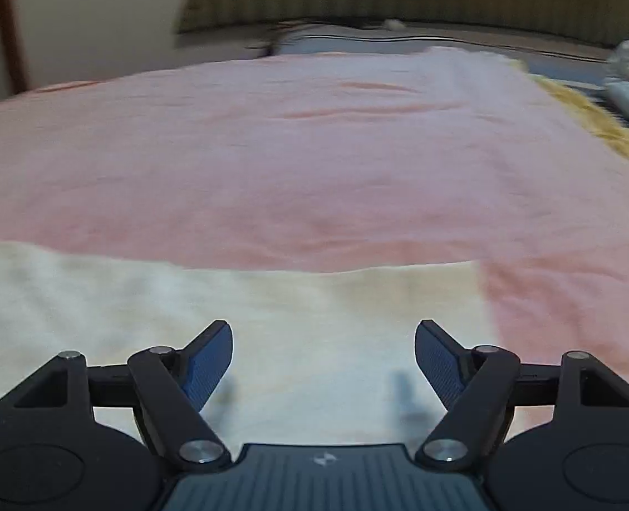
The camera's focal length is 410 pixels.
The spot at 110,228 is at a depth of 0.301 metres.
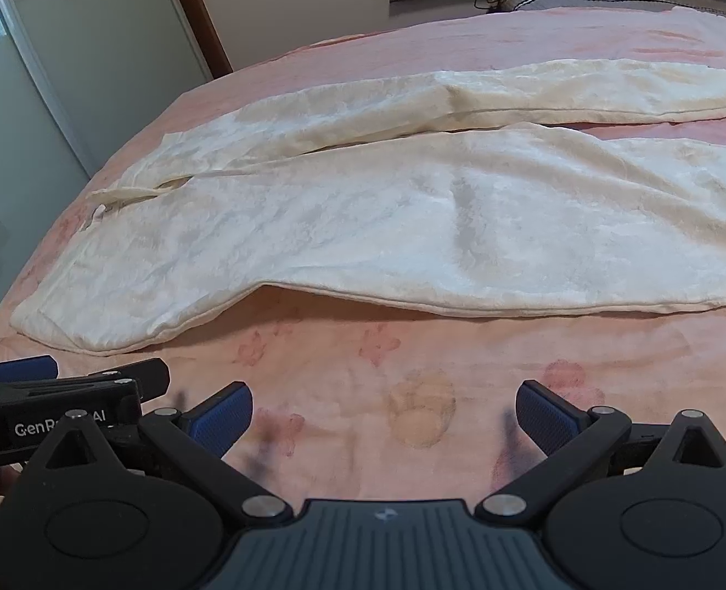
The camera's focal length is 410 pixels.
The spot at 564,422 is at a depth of 0.097 metres.
